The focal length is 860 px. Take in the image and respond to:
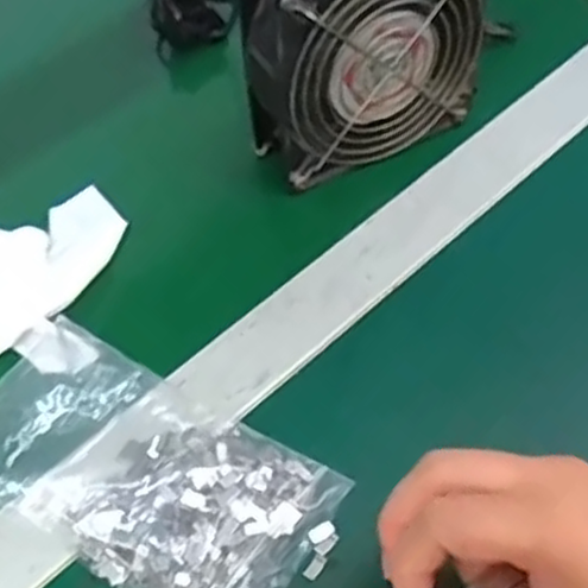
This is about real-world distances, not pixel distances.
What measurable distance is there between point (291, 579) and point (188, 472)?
6.2 cm

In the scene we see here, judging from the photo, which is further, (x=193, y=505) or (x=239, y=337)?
(x=239, y=337)

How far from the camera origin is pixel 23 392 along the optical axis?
0.353 metres

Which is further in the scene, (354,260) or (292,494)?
(354,260)

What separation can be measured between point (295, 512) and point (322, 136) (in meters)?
0.206

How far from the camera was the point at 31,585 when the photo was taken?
337 mm

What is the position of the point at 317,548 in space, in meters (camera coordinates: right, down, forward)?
(0.009, 0.104, 0.343)

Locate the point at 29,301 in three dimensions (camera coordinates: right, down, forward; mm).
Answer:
(-129, 5, 434)

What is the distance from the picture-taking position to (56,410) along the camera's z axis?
34.5 cm

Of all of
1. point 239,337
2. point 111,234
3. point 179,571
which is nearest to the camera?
point 179,571

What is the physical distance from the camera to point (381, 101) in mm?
469

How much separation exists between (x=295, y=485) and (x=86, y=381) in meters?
0.096

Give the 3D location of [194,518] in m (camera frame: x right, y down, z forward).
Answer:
(-0.041, 0.092, 0.346)

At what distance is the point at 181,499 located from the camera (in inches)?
13.77

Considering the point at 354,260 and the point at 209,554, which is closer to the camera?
the point at 209,554

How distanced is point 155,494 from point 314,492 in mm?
66

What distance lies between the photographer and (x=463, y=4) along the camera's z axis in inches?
17.71

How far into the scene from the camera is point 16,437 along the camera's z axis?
0.336 m

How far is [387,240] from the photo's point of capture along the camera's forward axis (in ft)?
1.476

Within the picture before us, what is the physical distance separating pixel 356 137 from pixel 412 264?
0.082 metres

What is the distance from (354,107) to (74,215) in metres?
0.156

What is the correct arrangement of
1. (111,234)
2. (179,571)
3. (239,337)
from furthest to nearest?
(111,234)
(239,337)
(179,571)

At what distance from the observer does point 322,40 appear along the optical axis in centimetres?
42.2
